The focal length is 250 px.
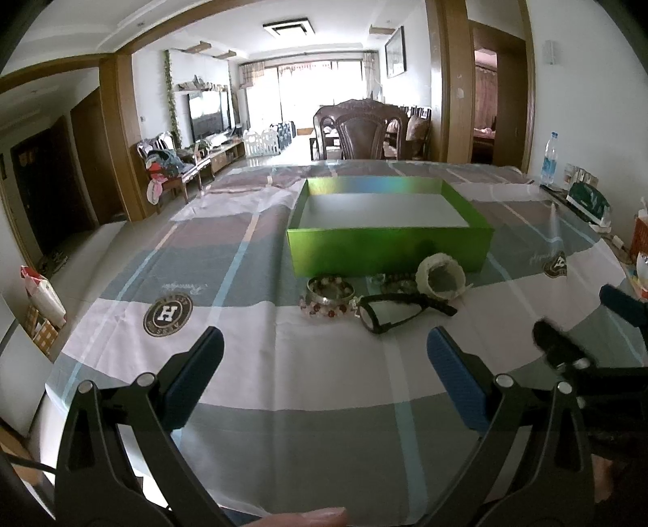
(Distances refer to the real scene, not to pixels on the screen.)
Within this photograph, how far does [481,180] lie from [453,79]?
1.83 metres

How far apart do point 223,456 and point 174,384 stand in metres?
0.15

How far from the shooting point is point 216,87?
152.74 inches

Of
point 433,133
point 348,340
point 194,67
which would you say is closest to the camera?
point 348,340

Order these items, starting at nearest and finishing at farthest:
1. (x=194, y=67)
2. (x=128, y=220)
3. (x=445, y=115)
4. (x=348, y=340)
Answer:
(x=348, y=340) → (x=445, y=115) → (x=128, y=220) → (x=194, y=67)

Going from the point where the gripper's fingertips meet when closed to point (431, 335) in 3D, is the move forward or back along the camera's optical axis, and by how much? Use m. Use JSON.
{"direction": "back", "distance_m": 0.025}

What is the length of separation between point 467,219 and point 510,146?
3.27 metres

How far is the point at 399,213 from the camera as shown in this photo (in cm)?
43.2

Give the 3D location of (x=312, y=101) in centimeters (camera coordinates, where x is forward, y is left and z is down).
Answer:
(502.1, 26.5, -362.7)

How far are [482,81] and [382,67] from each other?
2.40 m

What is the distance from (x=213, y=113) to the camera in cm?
401.3

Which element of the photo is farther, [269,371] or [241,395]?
[269,371]

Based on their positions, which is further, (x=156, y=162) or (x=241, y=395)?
(x=156, y=162)

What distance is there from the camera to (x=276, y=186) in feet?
2.13

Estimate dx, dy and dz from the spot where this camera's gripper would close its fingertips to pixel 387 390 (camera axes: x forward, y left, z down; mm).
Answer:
(67, -57, 86)

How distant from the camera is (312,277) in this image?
0.32 m

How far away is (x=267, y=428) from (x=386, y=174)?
695mm

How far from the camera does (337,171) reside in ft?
2.43

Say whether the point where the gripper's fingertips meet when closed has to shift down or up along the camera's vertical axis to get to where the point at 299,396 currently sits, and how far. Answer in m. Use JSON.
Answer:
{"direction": "down", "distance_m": 0.091}

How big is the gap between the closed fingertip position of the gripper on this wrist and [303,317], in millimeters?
153

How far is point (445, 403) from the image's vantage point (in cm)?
17.6

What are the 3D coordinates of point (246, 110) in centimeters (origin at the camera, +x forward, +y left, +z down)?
(501.7, 187.5, -352.4)

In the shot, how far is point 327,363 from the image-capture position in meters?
0.23

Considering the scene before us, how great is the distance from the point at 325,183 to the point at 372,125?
0.79 m

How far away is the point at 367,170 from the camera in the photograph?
2.406ft

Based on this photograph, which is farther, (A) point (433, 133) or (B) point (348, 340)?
(A) point (433, 133)

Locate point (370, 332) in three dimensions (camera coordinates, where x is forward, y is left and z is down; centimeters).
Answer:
(25.5, -5.0, 8.1)
